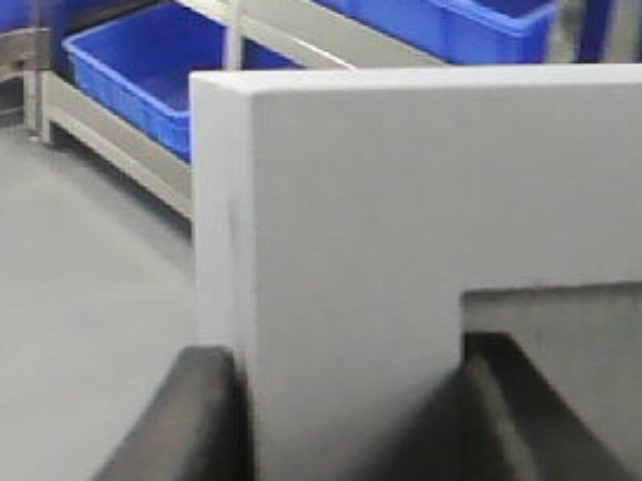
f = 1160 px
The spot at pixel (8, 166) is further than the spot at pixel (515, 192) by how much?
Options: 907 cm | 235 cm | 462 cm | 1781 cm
235 cm
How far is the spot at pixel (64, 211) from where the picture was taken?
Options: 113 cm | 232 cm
232 cm
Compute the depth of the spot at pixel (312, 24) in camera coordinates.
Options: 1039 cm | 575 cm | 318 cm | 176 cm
176 cm
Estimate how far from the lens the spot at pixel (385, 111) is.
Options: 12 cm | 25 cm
12 cm
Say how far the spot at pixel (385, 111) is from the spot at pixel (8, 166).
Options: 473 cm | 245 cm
245 cm
